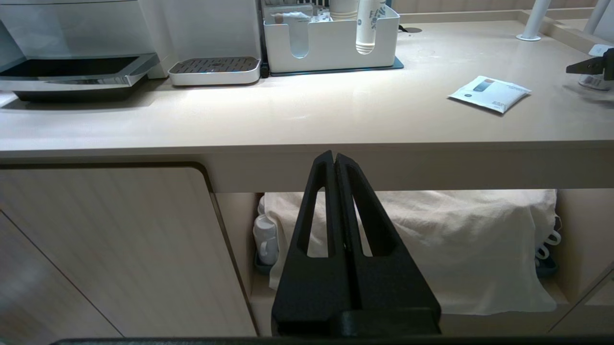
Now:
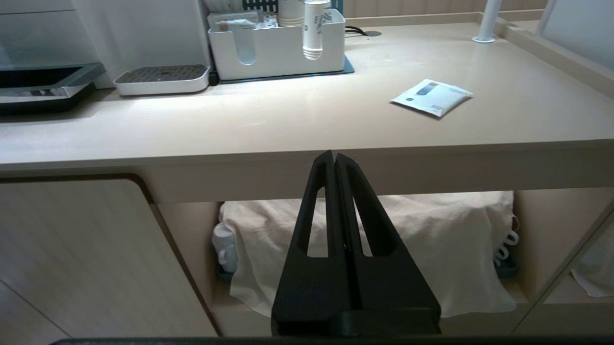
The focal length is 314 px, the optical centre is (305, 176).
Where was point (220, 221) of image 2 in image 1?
[261, 213]
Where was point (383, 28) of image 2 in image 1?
[424, 25]
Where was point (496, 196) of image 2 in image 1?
[540, 195]
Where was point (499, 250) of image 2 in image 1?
[539, 250]
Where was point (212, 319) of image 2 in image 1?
[250, 310]
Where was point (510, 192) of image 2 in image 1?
[554, 192]
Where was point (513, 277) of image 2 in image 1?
[553, 277]
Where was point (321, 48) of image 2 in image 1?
[374, 42]
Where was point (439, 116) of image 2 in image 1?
[502, 112]
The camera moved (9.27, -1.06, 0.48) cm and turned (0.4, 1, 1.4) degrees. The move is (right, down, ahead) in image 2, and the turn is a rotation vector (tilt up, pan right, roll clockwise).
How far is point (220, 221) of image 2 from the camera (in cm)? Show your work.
In image 1: (261, 213)
Lens distortion: small
With the camera's turn undone = (261, 213) rotated by (-0.4, -1, -1.4) degrees = (256, 216)
Shift in x = 256 - 220 = 36 px
Pixels from centre = 256 - 305 = -49 px
Depth = (focal length · move right - pixels from centre · move ahead) / shift = (314 · 9.27 - (-49) · 0.48) / 36 = (2910.78 - (-23.52)) / 36 = 2934.3 / 36 = 81.5 cm
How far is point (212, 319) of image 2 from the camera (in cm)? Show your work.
In image 1: (250, 310)
Lens distortion: small
With the camera's turn undone = (250, 310) rotated by (-0.4, -1, -1.4) degrees = (248, 314)
Shift in x = 248 - 212 = 36 px
Pixels from centre = 248 - 305 = -57 px
Depth = (focal length · move right - pixels from centre · move ahead) / shift = (314 · 9.27 - (-57) · 0.48) / 36 = (2910.78 - (-27.36)) / 36 = 2938.14 / 36 = 81.6 cm
